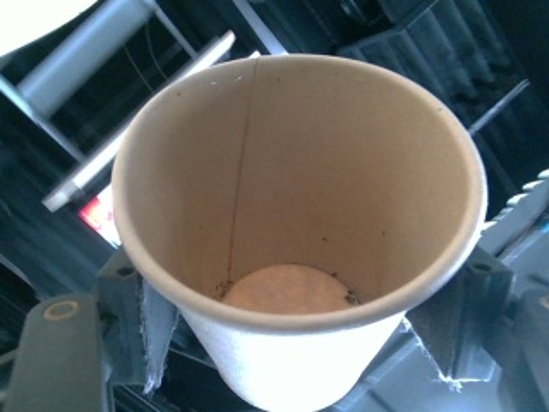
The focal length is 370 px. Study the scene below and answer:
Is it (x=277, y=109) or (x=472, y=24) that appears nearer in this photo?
(x=277, y=109)

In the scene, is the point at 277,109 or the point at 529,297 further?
the point at 277,109

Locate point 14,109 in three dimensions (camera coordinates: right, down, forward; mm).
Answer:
(-1311, -490, 1800)

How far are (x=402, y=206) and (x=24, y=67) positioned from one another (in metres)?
2.31

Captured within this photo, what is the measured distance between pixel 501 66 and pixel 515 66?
8.7 cm

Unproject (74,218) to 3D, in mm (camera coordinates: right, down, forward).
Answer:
(-1126, 72, 2037)

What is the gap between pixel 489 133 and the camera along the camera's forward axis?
242.9cm

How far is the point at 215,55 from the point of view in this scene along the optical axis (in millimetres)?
1494

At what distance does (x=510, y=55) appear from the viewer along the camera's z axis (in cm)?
232.8

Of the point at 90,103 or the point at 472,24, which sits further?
the point at 472,24

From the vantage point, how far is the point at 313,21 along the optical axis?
2.02 m

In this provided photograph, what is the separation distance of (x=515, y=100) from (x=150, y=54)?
2.19 metres

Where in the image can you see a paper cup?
(295,232)

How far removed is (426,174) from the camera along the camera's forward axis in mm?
80

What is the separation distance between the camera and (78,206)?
6.487ft

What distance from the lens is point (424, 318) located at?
8.6 centimetres

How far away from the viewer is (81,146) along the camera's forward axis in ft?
6.46

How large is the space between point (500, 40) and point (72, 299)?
9.197 ft
